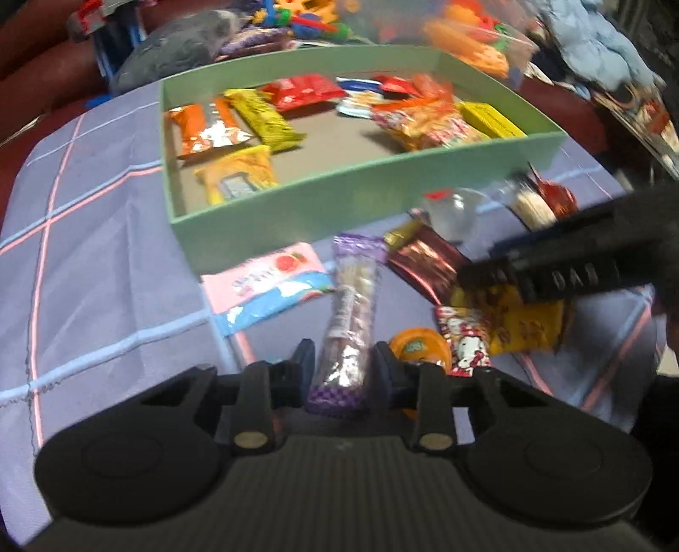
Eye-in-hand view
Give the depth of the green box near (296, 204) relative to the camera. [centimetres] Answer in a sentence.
In this image, the depth of the green box near (296, 204) is roughly 17.5 cm.
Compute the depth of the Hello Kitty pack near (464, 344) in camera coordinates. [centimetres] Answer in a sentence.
The distance from the camera to the Hello Kitty pack near (464, 344) is 16.5 cm.
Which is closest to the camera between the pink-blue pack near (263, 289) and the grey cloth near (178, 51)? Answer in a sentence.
Between the grey cloth near (178, 51) and the pink-blue pack near (263, 289), the nearer to the camera turns out to be the pink-blue pack.
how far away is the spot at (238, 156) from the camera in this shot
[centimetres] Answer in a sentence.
In this image, the depth of the spot at (238, 156) is roughly 22.4 cm.
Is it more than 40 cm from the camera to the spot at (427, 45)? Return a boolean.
true
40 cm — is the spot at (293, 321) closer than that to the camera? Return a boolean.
true
